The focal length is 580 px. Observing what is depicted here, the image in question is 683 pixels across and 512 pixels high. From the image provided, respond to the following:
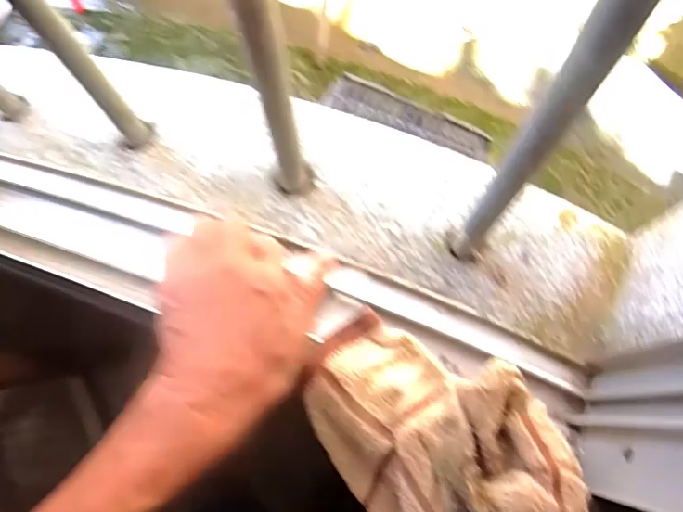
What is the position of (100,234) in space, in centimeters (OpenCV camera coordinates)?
(-16.9, -1.9, 38.4)

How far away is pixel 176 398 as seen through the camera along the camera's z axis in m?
0.28

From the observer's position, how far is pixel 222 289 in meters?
0.31

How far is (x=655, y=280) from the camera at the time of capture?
14.75 inches

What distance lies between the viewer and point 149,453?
26.9 centimetres

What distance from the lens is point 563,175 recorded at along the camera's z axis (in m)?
1.57

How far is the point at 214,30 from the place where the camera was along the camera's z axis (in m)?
1.62

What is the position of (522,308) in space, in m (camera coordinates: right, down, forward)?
(0.141, 0.035, 0.429)

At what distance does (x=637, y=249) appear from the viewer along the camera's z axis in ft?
1.41

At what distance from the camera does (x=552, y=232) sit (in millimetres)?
449

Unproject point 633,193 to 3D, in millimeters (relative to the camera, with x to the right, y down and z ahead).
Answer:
(857, -220, 1514)

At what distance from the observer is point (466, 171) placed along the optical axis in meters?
0.45
